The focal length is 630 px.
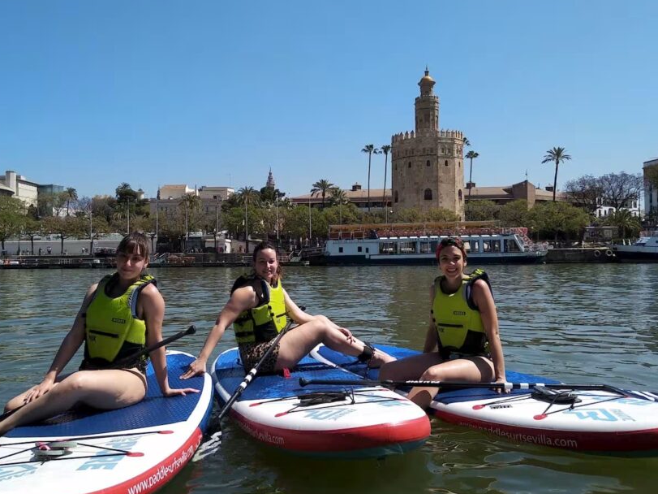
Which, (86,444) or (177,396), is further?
(177,396)

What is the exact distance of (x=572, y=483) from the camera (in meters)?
5.76

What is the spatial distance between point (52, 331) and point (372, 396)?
12330 mm

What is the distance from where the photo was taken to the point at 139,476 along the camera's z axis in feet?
15.3

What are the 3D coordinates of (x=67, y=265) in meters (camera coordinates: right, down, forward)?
(-28.05, 1.98, 66.33)

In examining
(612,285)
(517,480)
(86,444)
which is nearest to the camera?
(86,444)

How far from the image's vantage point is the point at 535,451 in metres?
6.48

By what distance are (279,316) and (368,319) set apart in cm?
1089

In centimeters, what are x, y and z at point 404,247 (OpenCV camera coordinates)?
(782, 5, 6595)

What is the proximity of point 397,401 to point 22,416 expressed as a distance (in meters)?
3.39

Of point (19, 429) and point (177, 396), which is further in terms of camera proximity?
point (177, 396)

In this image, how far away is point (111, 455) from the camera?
4825 mm

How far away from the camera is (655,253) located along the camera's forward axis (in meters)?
60.5

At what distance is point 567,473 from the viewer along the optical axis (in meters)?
5.96

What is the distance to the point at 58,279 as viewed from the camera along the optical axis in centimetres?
4443

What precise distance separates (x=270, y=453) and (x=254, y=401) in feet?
1.81

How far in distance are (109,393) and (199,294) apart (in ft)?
78.5

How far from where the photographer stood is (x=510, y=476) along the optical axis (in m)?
5.93

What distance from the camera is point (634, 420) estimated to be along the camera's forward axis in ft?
18.9

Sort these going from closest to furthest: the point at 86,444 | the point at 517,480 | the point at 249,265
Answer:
the point at 86,444 < the point at 517,480 < the point at 249,265

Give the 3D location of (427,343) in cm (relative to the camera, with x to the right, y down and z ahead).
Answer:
(117, 115, 762)

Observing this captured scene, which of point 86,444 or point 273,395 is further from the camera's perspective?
point 273,395

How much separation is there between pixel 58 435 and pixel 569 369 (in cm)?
845
